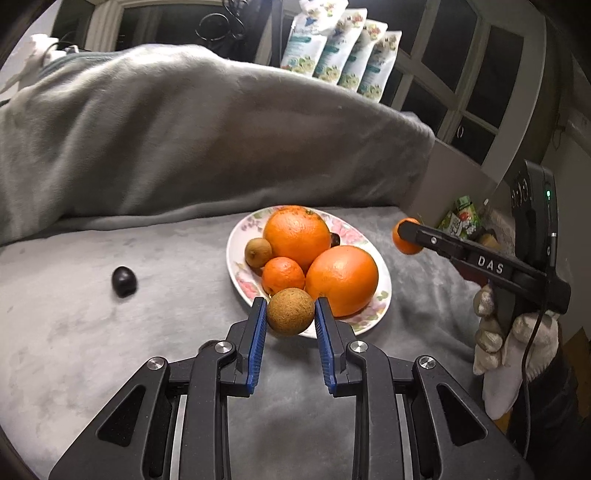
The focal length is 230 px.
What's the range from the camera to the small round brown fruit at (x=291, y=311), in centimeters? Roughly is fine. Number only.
11
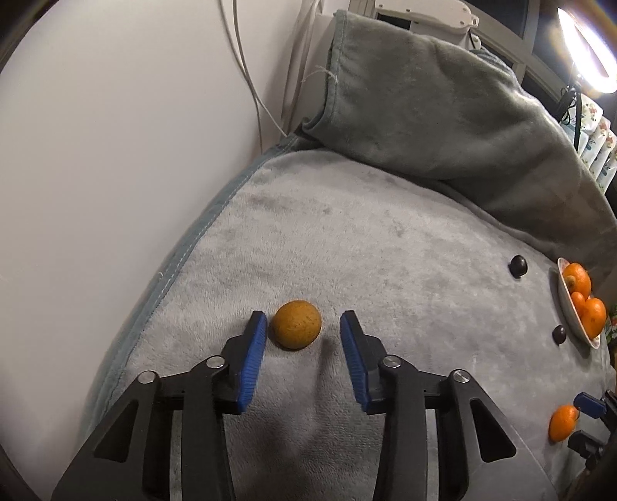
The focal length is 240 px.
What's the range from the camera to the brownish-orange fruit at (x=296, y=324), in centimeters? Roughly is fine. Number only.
11
